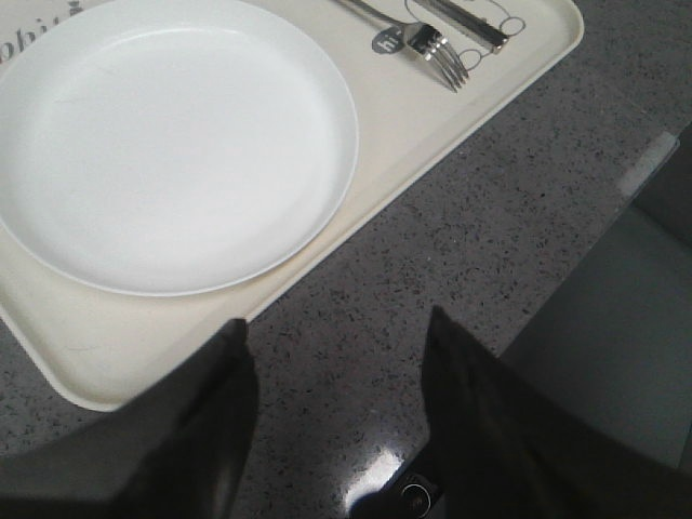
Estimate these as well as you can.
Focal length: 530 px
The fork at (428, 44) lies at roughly 0.337 metres from the camera.
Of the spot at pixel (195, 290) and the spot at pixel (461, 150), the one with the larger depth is the spot at pixel (461, 150).
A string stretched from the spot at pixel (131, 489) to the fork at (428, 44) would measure 0.322 metres.
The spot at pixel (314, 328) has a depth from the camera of 0.255 metres.
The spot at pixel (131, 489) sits 0.062 metres from the camera.
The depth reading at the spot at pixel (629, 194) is 0.310 metres.
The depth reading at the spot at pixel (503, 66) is 0.340 metres.
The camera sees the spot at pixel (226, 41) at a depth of 0.321 metres.
